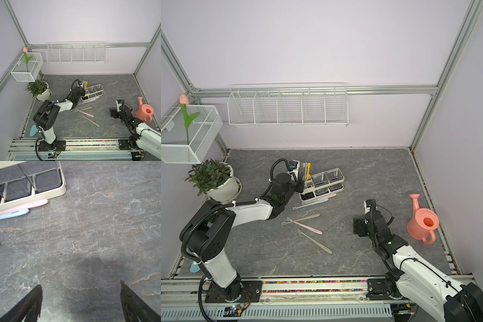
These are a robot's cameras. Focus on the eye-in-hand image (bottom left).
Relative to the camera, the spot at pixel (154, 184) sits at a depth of 21 cm.
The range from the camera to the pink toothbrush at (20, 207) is 22 cm.
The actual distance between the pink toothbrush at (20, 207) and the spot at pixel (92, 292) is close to 24 cm.
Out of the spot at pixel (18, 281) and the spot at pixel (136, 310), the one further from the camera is the spot at pixel (18, 281).
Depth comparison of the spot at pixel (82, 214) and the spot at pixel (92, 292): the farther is the spot at pixel (82, 214).
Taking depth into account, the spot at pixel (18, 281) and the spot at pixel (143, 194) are 31 cm apart.
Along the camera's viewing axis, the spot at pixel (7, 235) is 20 cm out.
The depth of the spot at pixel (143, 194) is 20 cm.
